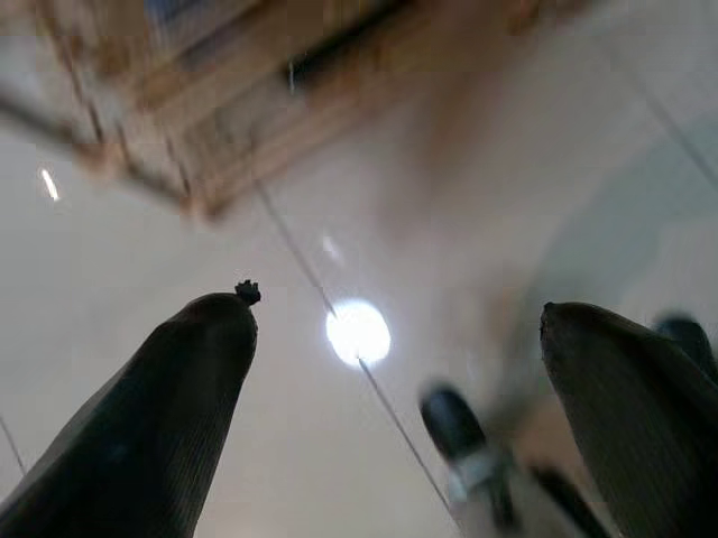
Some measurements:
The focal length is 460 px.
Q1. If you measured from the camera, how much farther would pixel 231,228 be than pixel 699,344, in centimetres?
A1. 12.1 centimetres

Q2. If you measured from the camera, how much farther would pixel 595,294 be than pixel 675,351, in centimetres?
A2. 59.3 centimetres

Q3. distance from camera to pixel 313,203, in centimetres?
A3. 71.4 centimetres

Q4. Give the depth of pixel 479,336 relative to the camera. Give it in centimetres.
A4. 66.6 centimetres

